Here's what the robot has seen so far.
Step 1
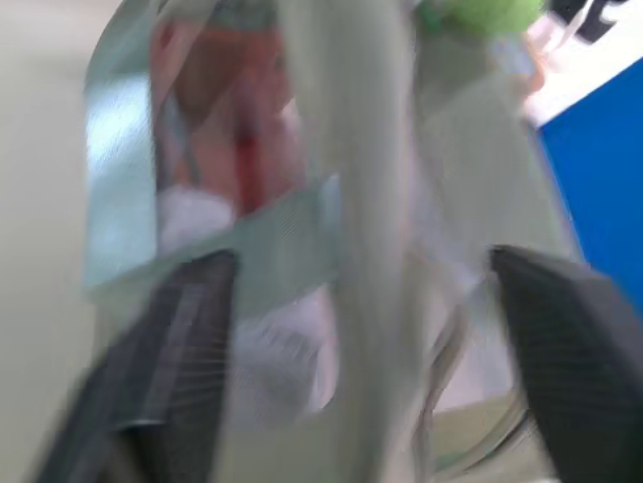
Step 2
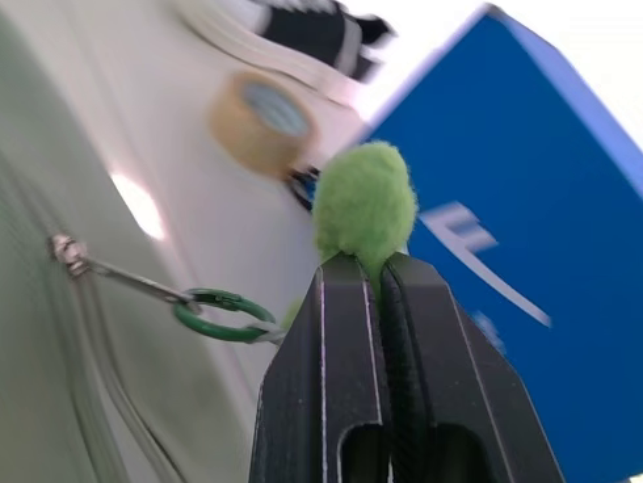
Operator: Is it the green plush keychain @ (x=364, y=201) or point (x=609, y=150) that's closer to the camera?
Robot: green plush keychain @ (x=364, y=201)
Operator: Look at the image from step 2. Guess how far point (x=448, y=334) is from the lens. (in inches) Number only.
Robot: 2.7
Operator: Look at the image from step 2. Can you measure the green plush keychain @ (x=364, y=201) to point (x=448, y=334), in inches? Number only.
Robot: 1.2
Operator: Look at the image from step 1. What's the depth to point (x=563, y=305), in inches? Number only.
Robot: 3.0
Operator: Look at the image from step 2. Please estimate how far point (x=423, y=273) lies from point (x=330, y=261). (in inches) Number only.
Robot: 0.7
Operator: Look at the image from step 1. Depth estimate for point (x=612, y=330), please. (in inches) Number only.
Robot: 2.7
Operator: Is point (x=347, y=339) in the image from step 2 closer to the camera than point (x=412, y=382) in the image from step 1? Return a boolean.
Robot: true
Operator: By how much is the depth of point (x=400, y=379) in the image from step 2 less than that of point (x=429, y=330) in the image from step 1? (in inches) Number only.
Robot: 1.6
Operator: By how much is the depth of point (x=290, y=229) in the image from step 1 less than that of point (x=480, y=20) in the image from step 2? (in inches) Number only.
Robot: 9.3
